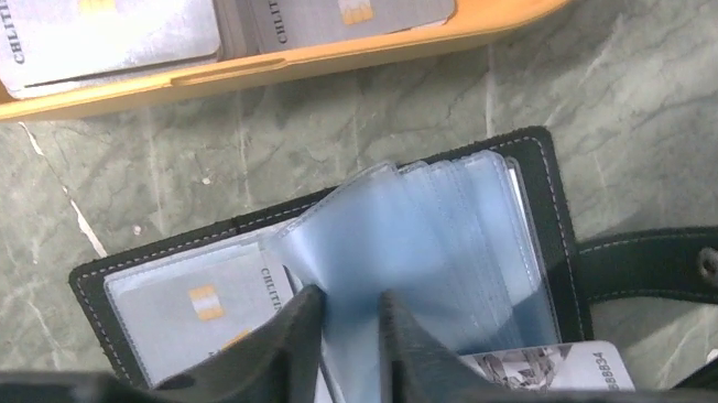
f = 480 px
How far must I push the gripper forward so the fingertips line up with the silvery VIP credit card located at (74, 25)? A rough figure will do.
Around 3 centimeters.

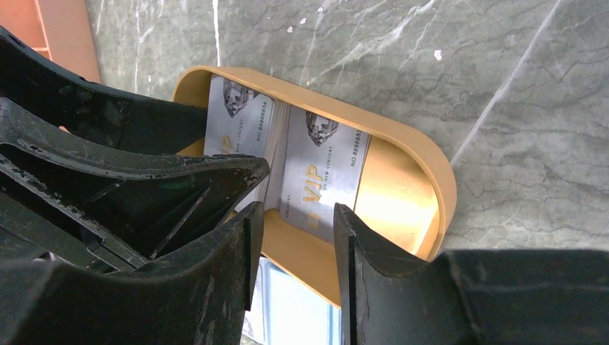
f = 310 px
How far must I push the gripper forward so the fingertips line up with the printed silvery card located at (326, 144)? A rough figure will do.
Around 5 centimeters.

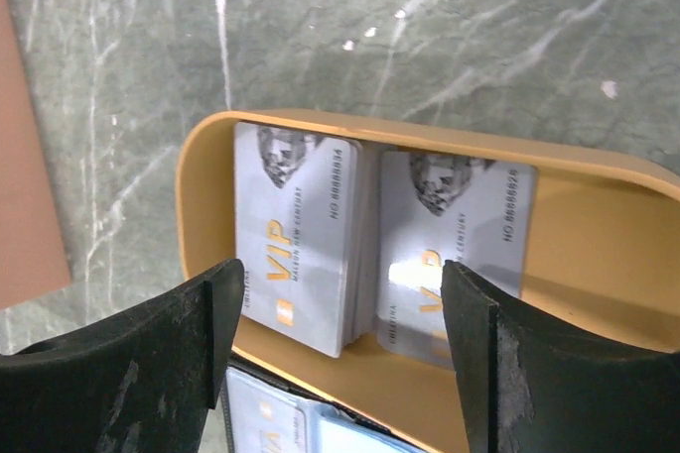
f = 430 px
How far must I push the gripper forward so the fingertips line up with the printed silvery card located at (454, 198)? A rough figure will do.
Around 2 centimeters.

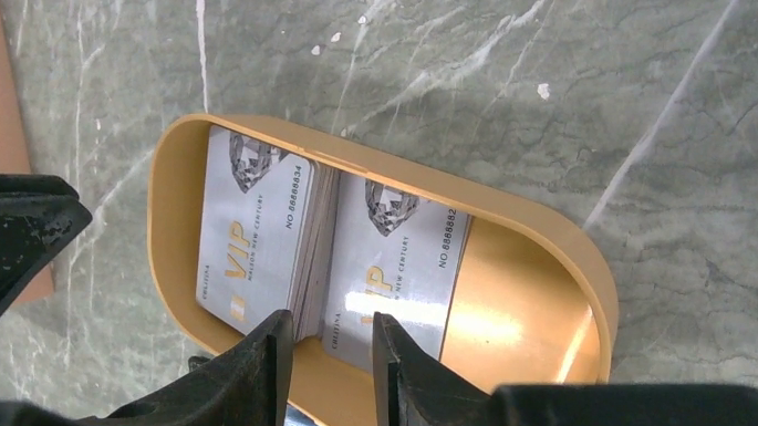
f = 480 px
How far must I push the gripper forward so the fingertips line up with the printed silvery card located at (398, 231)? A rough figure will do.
Around 5 centimeters.

